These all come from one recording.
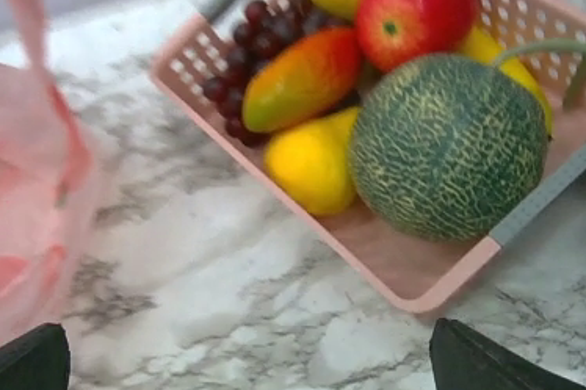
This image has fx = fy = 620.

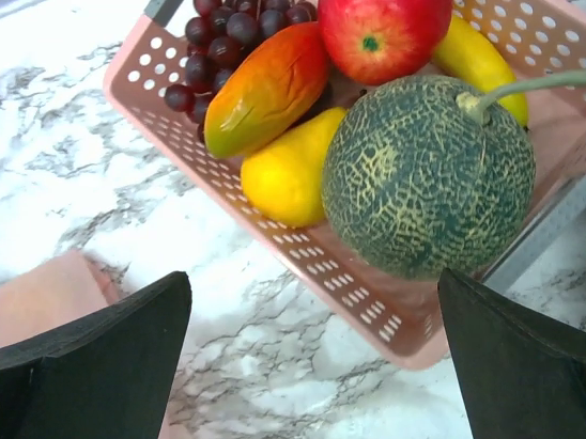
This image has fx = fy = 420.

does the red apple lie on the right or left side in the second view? right
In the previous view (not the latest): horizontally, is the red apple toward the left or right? right
